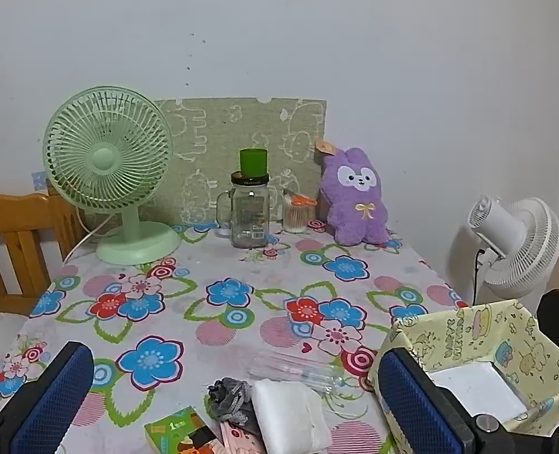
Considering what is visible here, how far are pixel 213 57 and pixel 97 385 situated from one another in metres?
0.635

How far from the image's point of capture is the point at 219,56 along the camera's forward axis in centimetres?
65.3

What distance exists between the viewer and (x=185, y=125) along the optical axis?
0.696m

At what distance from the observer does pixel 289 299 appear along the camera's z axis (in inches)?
20.43

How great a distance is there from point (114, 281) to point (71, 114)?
288 mm

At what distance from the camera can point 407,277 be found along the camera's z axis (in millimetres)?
591

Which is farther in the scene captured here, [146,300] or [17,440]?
[146,300]

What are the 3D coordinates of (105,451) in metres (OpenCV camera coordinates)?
(-0.162, 0.217, 0.249)

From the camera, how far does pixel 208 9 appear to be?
0.608 meters

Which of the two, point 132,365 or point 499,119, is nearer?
point 132,365

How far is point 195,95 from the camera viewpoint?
0.674 meters

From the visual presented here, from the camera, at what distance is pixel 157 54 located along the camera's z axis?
62.3cm

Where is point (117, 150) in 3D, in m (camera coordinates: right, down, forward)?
(-0.240, -0.119, 0.470)

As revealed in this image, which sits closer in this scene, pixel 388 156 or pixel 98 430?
pixel 98 430

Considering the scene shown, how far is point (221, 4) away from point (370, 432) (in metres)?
0.770

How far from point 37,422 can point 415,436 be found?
10.4cm

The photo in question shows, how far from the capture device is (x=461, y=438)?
0.211ft

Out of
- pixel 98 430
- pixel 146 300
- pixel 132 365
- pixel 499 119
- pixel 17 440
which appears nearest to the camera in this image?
pixel 17 440

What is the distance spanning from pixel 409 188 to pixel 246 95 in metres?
0.468

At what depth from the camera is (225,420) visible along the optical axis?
0.268 metres

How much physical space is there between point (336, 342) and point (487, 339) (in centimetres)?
20.0

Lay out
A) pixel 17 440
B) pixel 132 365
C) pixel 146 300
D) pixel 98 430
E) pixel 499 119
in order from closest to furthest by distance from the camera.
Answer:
pixel 17 440, pixel 98 430, pixel 132 365, pixel 146 300, pixel 499 119

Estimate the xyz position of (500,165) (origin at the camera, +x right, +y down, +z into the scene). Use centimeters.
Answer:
(68.1, -19.4, 88.5)
